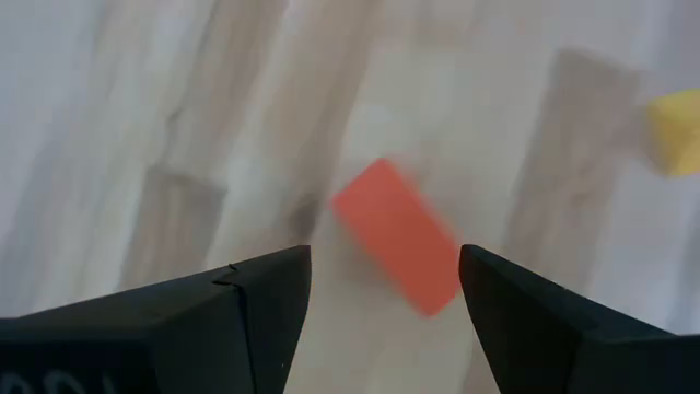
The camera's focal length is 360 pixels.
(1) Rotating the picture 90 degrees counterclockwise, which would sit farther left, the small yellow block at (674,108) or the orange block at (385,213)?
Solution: the small yellow block
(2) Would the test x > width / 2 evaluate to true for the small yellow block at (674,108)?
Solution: yes
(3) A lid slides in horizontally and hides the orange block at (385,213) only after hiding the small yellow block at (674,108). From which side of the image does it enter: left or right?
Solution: right
